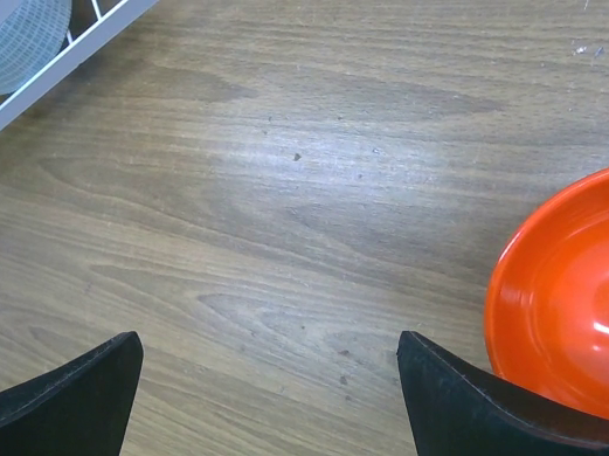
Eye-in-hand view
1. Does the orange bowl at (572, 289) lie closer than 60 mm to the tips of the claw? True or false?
false
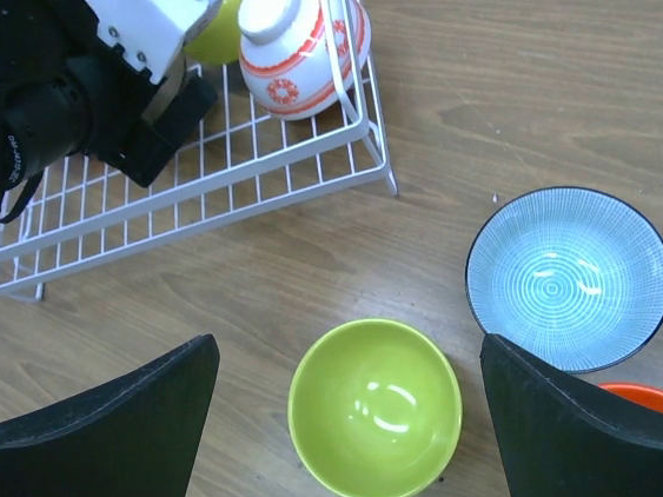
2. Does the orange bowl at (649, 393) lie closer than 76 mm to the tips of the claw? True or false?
false
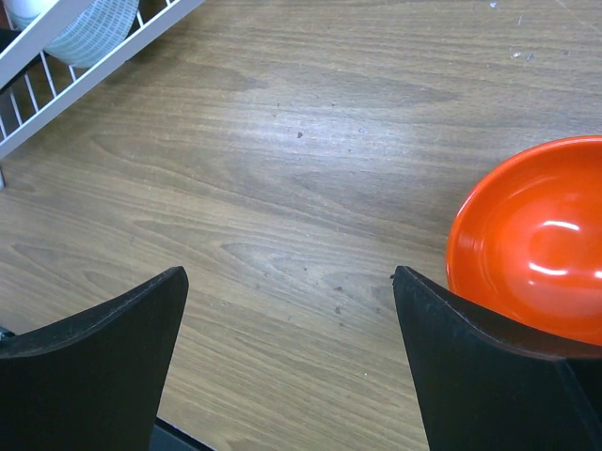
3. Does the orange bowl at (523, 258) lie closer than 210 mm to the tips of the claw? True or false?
true
